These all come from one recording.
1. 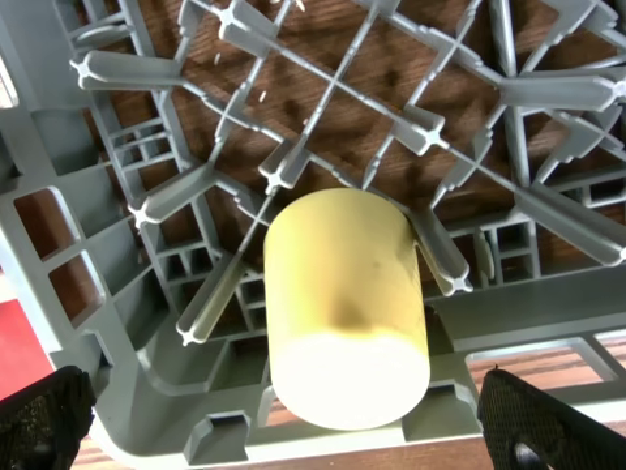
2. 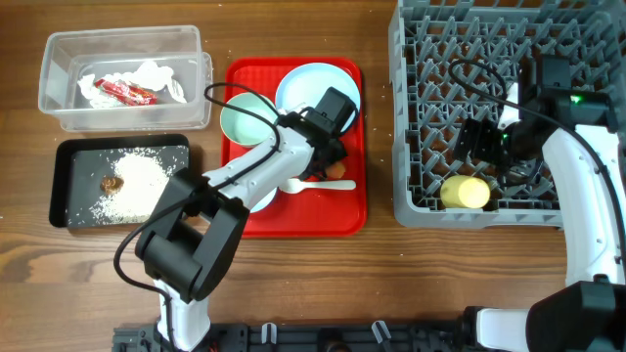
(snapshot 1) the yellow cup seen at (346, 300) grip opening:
6.0 cm
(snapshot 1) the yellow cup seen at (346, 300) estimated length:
9.5 cm
